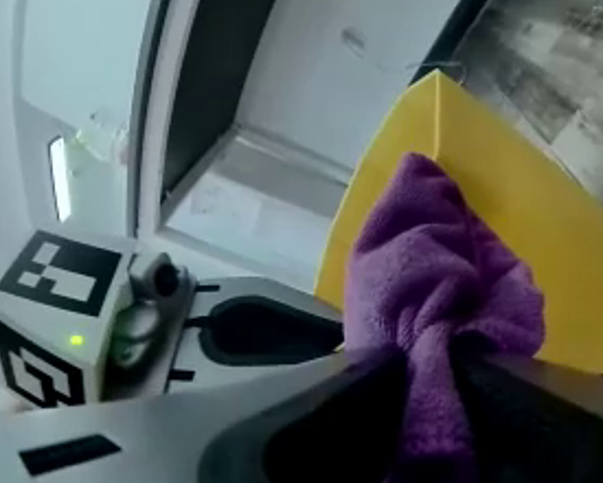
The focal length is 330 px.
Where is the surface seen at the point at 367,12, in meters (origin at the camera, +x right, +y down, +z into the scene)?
(0.197, -0.874, 1.080)

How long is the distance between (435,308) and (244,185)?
1333 millimetres

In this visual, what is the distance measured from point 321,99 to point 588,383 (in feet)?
4.79

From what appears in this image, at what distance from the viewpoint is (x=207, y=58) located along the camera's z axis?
91.0 centimetres

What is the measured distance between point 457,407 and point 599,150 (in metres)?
0.44

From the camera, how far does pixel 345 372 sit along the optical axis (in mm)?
85

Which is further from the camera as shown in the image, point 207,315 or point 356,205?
point 356,205

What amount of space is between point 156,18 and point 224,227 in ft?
3.38

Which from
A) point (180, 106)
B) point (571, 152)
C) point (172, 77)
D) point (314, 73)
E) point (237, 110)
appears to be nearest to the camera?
point (571, 152)

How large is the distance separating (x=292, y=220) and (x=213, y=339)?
4.114 ft

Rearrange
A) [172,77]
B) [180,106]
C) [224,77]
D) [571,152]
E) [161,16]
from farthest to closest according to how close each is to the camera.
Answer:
[224,77]
[180,106]
[172,77]
[161,16]
[571,152]

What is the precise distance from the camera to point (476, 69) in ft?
2.68

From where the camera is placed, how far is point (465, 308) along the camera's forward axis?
0.10 m

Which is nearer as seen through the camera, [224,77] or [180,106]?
[180,106]

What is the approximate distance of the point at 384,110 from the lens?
1340 mm

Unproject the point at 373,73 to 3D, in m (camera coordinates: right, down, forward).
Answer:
(0.265, -0.690, 1.240)

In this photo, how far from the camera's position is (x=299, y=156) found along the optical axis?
5.034 ft

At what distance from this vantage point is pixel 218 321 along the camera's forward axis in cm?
20.8

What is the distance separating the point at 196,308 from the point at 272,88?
135.6cm

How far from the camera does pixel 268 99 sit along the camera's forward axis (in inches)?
55.77

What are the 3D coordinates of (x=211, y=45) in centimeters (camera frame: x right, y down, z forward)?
(-28.8, -53.7, 88.6)

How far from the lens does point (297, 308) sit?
0.682 feet

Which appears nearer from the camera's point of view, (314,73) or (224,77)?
(224,77)
